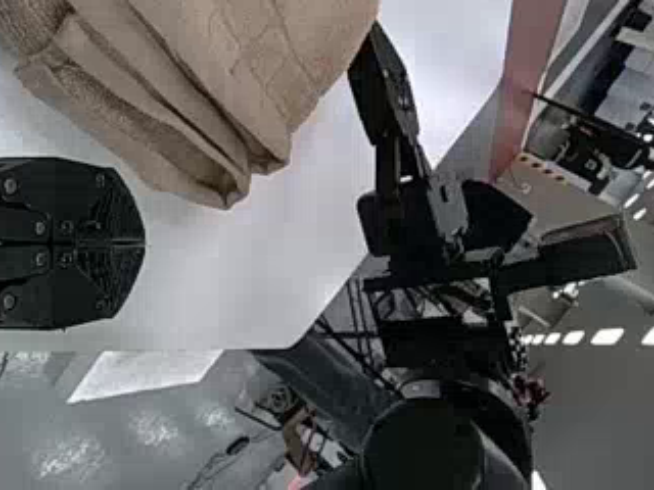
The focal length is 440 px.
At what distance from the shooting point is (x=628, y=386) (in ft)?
15.862

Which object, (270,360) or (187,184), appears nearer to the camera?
(187,184)

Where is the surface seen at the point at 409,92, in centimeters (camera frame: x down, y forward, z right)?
(-11.8, 34.6, 6.3)

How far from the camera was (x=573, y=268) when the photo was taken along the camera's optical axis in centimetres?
27.9

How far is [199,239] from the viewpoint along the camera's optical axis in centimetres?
38.1

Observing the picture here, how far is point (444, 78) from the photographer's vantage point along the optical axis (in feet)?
1.954

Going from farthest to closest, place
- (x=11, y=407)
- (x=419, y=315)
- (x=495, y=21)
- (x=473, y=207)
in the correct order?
(x=473, y=207) → (x=11, y=407) → (x=495, y=21) → (x=419, y=315)

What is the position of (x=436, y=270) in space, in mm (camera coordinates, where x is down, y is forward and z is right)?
(18, 322, 77)

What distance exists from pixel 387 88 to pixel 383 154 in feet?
0.149

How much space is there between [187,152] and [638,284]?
245.33 inches

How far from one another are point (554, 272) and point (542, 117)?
648.8cm

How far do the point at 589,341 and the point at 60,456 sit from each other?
19.738 ft

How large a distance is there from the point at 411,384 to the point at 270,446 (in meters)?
3.956

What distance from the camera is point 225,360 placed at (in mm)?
2486

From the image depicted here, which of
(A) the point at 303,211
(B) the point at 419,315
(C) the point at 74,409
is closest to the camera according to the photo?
(B) the point at 419,315

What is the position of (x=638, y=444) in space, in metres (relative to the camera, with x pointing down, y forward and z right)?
(1.835, 4.279, 2.854)

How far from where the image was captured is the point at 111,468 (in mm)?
2215

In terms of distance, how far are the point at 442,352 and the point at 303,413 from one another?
10.812 feet

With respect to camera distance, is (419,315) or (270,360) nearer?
(419,315)

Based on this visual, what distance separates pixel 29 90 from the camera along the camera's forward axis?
0.199 m

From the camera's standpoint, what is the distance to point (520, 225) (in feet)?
14.910

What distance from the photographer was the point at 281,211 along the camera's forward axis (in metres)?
0.466

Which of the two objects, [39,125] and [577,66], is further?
[577,66]
